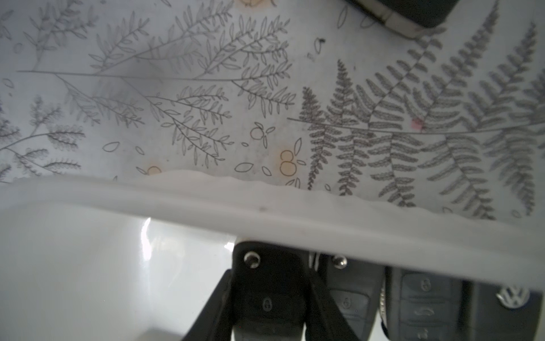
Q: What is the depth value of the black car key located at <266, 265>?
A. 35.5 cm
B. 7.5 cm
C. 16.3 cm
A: B
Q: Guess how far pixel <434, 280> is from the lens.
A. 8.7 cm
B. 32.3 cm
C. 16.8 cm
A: A
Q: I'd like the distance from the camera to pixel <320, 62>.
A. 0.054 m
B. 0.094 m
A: B
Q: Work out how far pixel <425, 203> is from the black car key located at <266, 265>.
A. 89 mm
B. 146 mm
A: A
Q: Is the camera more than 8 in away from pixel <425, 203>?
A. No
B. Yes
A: A
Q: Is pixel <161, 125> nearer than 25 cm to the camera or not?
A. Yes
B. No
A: A
